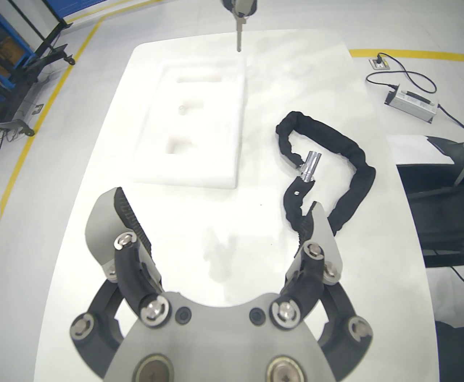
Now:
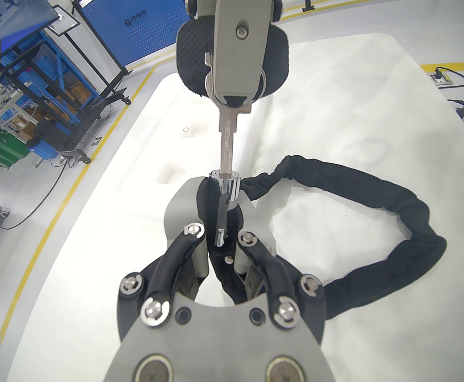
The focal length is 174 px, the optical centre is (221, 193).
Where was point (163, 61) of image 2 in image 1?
[111, 13]
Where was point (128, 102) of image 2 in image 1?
[72, 62]
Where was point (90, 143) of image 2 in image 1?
[30, 111]
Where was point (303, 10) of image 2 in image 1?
out of view
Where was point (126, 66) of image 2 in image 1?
[65, 17]
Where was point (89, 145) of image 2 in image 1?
[29, 114]
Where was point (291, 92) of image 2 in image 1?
[263, 79]
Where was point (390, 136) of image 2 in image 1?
[329, 120]
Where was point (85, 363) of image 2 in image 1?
hidden
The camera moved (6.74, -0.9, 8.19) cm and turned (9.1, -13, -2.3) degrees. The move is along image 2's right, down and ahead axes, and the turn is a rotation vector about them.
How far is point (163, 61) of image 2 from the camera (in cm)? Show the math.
In image 1: (111, 13)
Lens distortion: too large to triangulate
Estimated depth ≈ 267.5 cm
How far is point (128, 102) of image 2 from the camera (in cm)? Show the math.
In image 1: (72, 62)
Lens distortion: too large to triangulate
Estimated depth ≈ 213.6 cm
